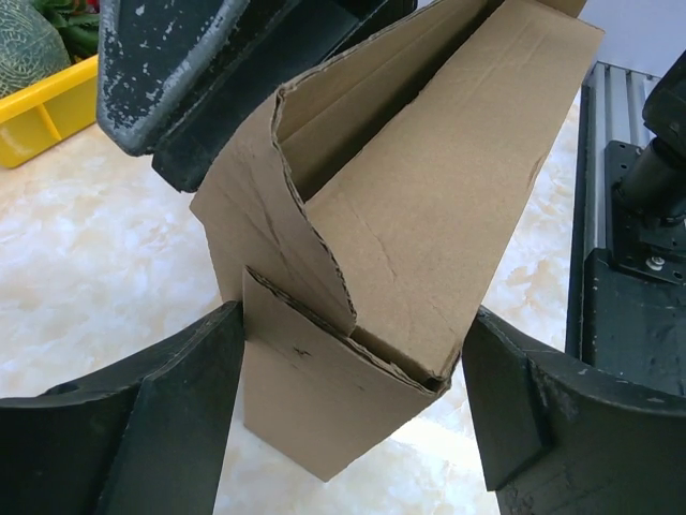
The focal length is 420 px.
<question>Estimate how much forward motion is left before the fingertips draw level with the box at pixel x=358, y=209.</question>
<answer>around 1.5 centimeters</answer>
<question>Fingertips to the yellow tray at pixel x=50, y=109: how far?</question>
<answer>around 38.5 centimeters</answer>
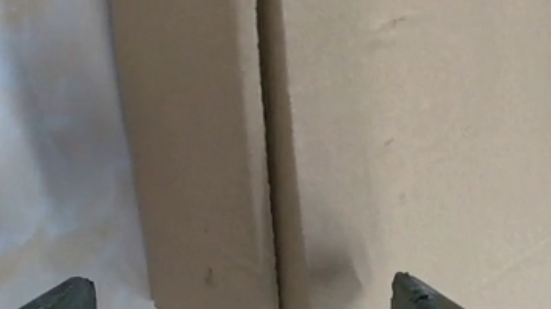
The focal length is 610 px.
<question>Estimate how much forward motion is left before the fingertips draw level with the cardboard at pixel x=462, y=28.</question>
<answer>around 6.6 centimeters</answer>
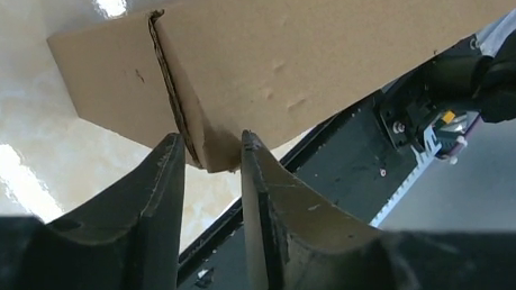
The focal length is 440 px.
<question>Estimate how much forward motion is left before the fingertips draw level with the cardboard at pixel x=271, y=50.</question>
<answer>around 3.4 centimeters</answer>
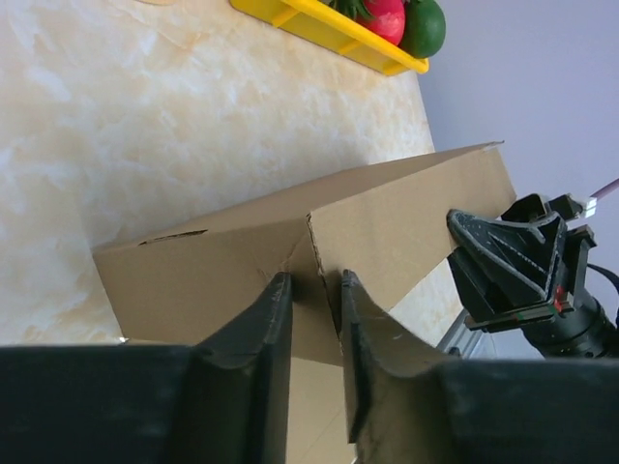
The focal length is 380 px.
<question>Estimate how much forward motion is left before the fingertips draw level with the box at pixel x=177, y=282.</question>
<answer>around 2.4 centimeters</answer>
